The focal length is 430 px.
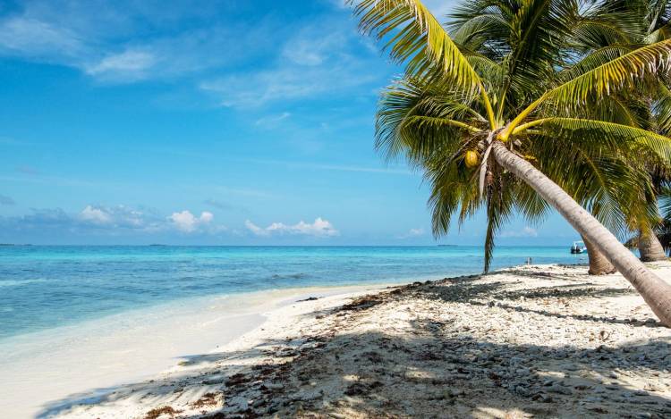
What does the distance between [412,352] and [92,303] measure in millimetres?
12017

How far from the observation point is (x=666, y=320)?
386cm

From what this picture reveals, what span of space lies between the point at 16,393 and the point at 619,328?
7571 millimetres

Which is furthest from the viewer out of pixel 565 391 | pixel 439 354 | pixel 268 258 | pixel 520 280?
pixel 268 258

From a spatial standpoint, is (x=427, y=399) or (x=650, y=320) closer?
(x=427, y=399)

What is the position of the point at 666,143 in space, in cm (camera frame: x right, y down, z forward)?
(510, -102, 669)

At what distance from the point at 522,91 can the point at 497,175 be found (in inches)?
62.7

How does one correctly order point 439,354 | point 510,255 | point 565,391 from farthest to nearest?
point 510,255
point 439,354
point 565,391

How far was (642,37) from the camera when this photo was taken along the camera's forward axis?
11117mm

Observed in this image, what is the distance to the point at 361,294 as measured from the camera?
46.0ft

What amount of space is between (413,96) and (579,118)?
10.8 ft

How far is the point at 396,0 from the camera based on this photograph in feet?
18.0

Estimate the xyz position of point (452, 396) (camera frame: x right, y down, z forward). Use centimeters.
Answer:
(97, 156, 362)

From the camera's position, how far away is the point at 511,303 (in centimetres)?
806

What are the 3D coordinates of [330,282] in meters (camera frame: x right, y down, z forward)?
(-0.24, 3.55, 20.95)

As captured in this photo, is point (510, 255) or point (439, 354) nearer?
point (439, 354)

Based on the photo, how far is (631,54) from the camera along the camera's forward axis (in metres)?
5.89

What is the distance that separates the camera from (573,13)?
7.18 m

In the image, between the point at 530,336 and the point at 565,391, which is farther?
the point at 530,336

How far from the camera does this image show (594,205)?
25.6ft

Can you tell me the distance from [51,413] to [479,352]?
4.77 metres

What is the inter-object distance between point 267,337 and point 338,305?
370cm

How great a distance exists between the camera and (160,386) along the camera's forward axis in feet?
17.2
